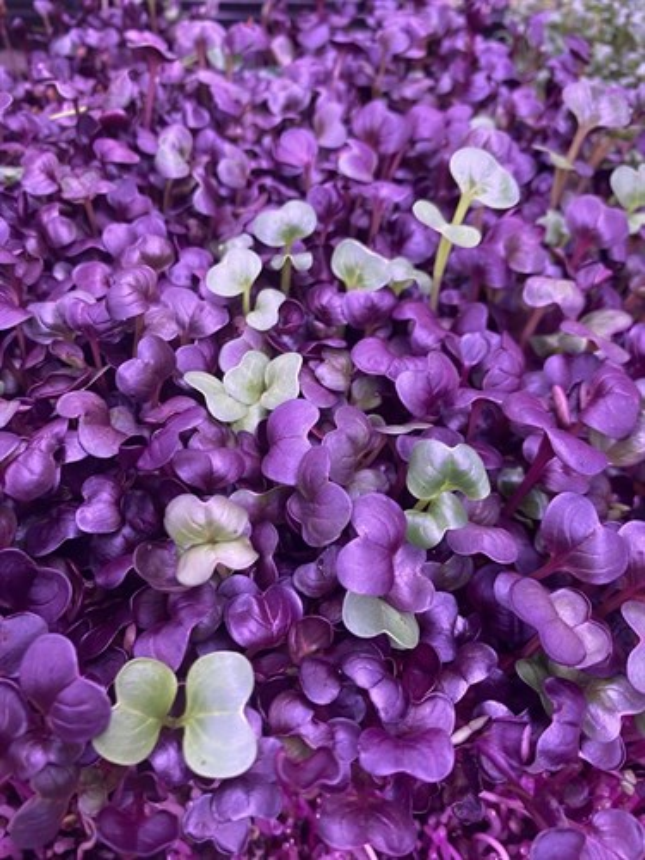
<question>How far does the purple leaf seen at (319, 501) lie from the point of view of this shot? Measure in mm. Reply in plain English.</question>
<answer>The camera is separated from the purple leaf seen at (319, 501) by 160 millimeters.</answer>
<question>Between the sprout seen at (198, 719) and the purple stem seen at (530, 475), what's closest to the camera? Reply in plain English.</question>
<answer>Between the sprout seen at (198, 719) and the purple stem seen at (530, 475), the lens is nearest to the sprout.</answer>
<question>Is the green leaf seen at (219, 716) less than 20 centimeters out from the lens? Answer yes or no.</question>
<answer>Yes.</answer>
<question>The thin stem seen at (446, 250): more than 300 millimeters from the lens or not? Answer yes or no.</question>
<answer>No.</answer>
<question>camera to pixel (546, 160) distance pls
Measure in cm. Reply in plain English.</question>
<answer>Looking through the camera, pixel (546, 160) is about 24.2 centimeters away.</answer>
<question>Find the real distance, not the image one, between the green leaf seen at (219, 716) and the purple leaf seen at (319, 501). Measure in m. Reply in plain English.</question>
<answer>The straight-line distance between the green leaf seen at (219, 716) and the purple leaf seen at (319, 501) is 0.030 meters.</answer>
